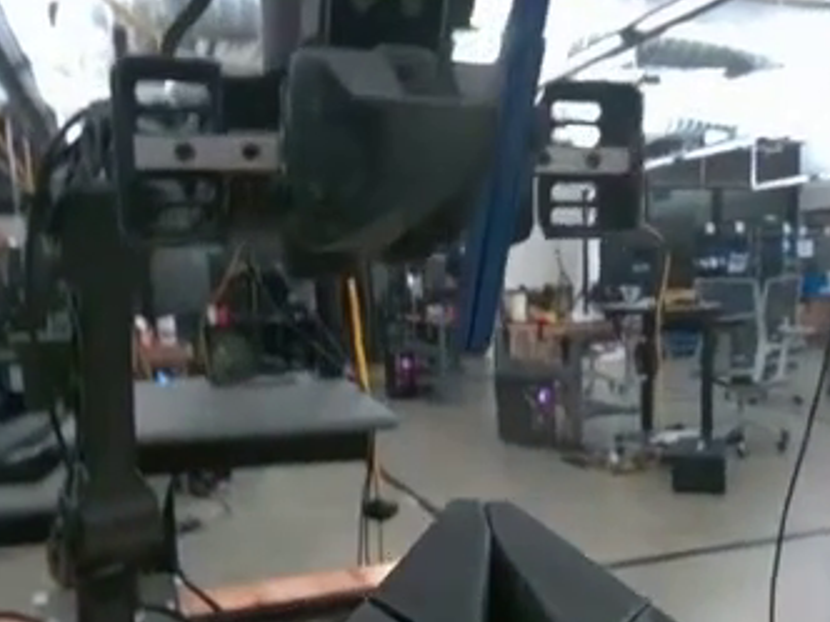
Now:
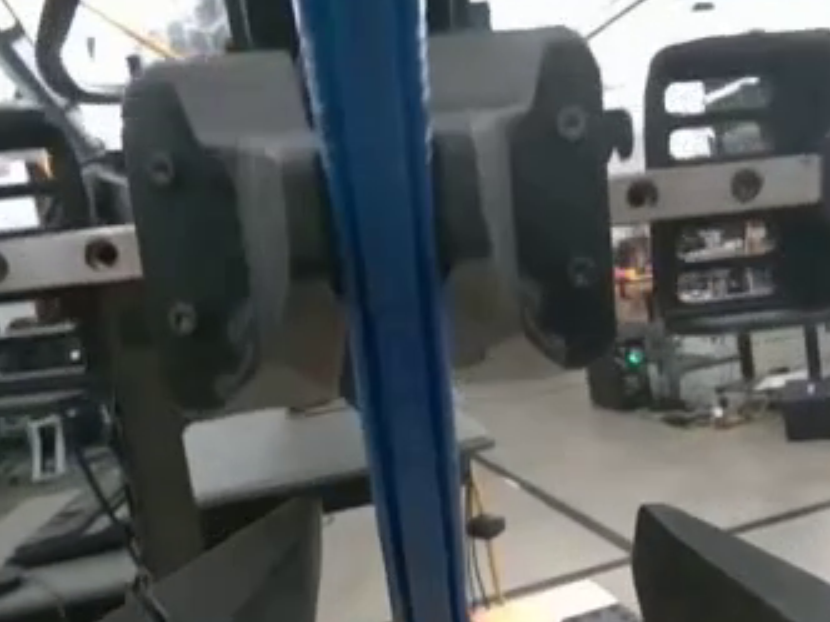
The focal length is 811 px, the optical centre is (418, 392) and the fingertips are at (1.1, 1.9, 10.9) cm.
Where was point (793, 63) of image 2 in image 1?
[613, 93]
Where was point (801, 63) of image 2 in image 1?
[618, 94]
